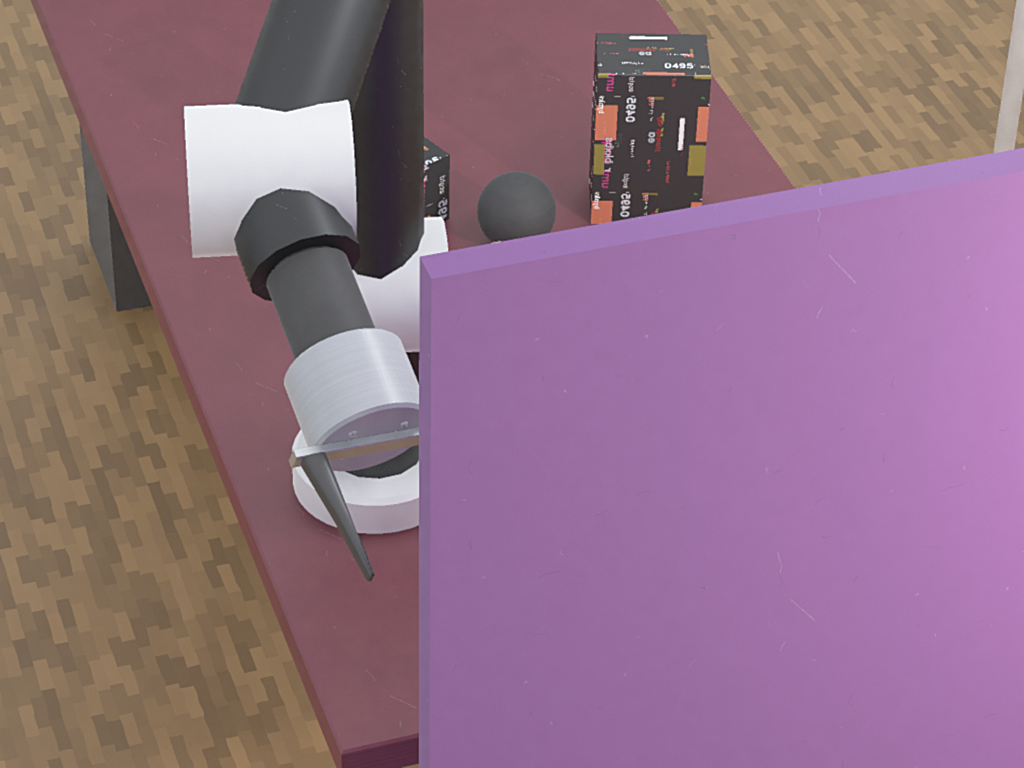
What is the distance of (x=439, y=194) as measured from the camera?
2382 millimetres

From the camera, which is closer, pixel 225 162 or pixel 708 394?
pixel 708 394

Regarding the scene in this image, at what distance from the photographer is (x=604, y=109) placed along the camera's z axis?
233.4 centimetres

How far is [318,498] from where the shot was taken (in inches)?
81.83

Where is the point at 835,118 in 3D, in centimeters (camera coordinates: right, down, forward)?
(46.8, -38.4, 406.7)

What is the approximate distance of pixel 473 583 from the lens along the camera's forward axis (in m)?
1.527

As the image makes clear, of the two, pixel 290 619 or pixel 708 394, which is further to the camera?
pixel 290 619

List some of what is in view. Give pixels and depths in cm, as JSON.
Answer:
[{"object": "ball", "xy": [516, 207], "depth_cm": 232.8}]

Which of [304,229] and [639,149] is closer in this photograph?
[304,229]

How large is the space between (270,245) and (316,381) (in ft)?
0.323

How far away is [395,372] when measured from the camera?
168.6 centimetres

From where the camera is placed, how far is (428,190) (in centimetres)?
237.0

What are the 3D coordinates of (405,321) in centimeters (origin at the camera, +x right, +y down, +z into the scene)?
(-7.5, -4.4, 198.1)

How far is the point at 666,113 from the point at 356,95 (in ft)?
1.929

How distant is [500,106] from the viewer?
255.0 cm

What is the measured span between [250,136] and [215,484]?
66.52 inches

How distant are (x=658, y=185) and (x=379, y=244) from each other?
483mm

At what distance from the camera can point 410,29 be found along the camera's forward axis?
1878 mm
